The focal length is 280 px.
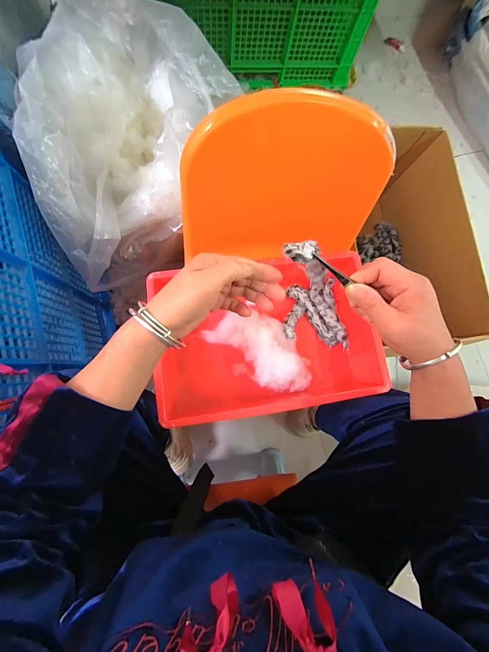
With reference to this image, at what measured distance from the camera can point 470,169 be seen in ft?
3.287

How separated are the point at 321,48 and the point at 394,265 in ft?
3.178

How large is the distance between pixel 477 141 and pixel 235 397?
124.1cm

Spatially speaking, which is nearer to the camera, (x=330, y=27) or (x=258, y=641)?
(x=258, y=641)

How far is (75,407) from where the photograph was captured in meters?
0.251

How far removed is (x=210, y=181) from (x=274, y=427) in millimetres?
684

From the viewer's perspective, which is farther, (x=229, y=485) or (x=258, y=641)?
(x=229, y=485)

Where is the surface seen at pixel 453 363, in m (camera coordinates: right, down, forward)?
(0.213, 0.038, 0.286)

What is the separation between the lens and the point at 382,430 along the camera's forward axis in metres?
0.422

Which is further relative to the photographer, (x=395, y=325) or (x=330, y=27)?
(x=330, y=27)

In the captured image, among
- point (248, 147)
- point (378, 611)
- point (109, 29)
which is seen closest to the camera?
point (378, 611)

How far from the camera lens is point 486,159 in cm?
98.5

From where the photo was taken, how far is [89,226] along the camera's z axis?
0.522 meters

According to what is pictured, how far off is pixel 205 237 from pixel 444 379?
39.4 centimetres

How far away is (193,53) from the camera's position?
1.834 ft

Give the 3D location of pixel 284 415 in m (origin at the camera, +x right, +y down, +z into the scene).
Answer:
(0.118, 0.264, 0.830)

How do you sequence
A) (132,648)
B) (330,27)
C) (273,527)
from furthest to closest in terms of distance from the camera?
(330,27) → (273,527) → (132,648)

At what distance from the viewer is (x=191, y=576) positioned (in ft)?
0.899

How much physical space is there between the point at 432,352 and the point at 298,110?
12.22 inches

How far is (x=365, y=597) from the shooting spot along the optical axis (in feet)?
0.934

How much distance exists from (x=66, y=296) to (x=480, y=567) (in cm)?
74.3

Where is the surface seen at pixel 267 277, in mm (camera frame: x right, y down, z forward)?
(25, -53, 305)

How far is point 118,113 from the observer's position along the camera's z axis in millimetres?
604
